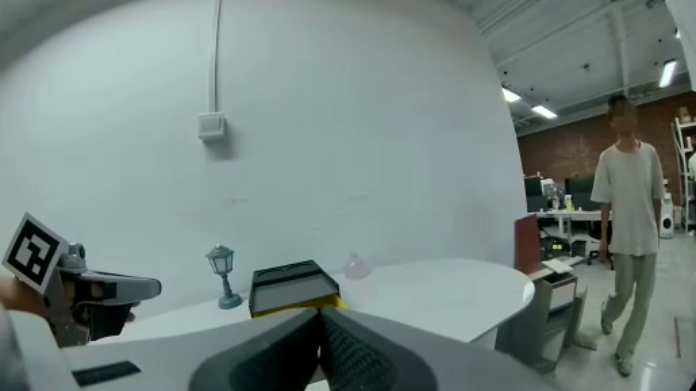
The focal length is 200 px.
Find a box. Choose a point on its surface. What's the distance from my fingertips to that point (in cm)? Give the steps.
Where the fingertips would meet: pixel (312, 302), depth ≈ 10.7 cm
Box: pixel (291, 287), depth ≈ 51.4 cm
Ahead = object depth − fingertip depth = 51.4 − 10.7 = 40.7 cm
Right of the fingertips ≈ -8.4 cm
Down from the fingertips ≈ 16.1 cm
Total distance = √(ahead² + right² + down²) = √(40.7² + (-8.4)² + 16.1²) = 44.6 cm
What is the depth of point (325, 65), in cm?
77.2
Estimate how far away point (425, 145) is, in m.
0.900
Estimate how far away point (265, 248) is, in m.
0.686
